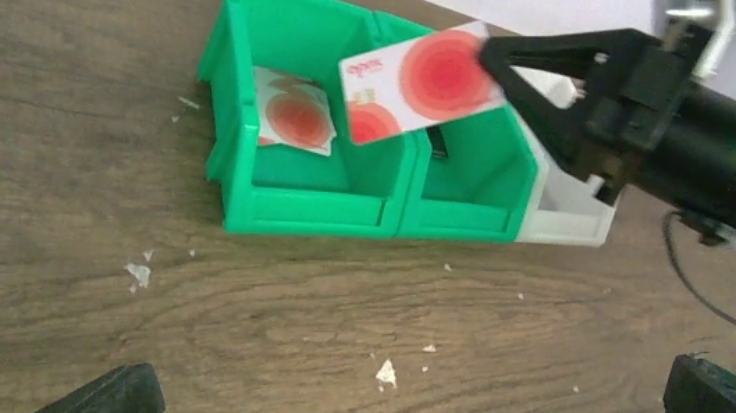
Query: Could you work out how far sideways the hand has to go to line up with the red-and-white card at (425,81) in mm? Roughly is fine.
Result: 7 mm right
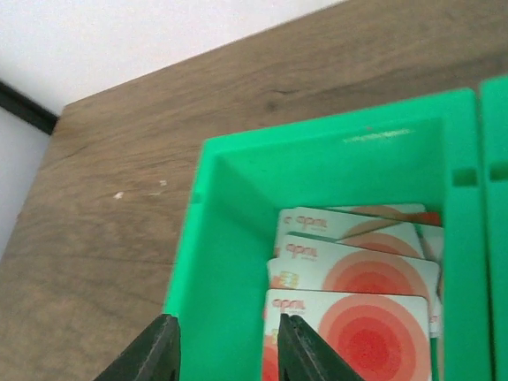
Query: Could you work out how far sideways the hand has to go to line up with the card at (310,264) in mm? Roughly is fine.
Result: 48 mm right
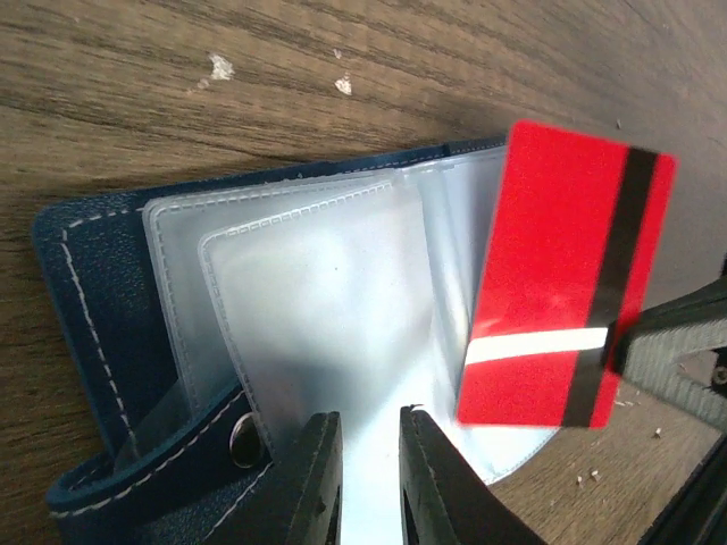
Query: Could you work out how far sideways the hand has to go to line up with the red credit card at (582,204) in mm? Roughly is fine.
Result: 59 mm right
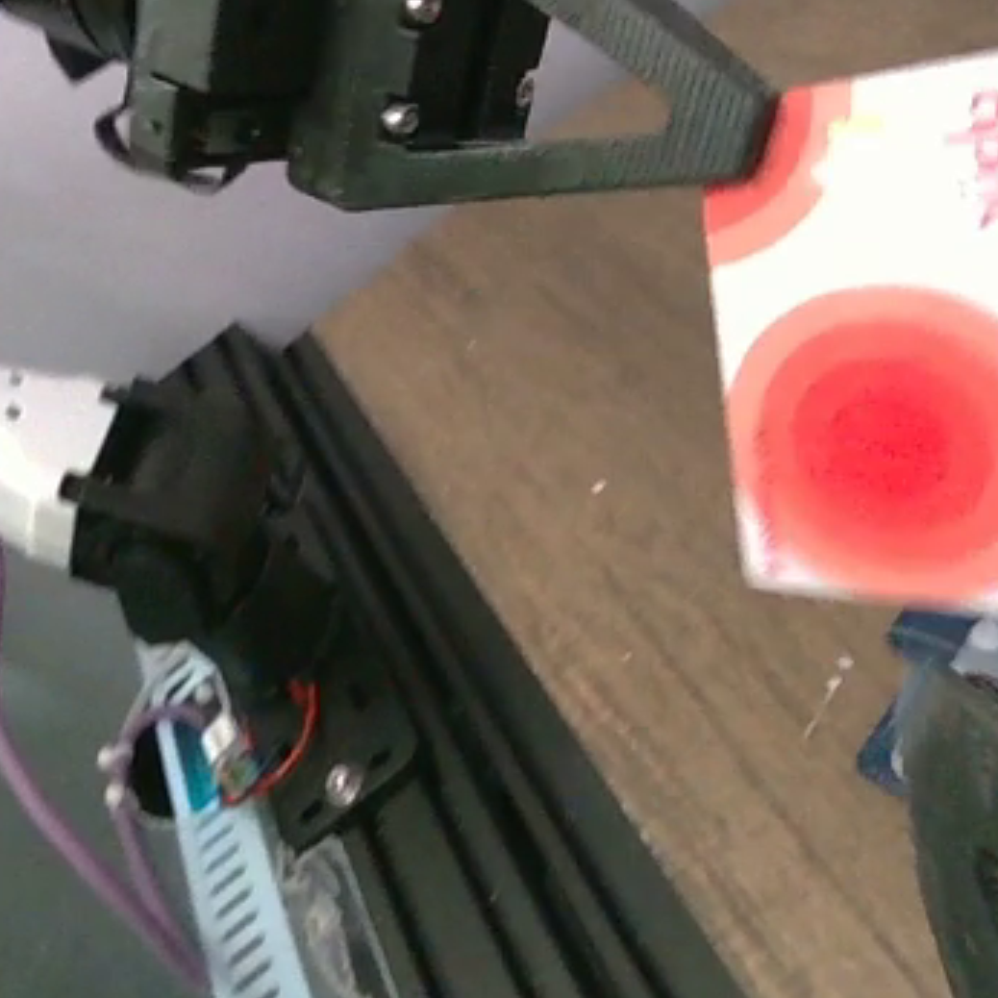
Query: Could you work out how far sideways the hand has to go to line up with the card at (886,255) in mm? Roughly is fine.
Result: 79 mm right
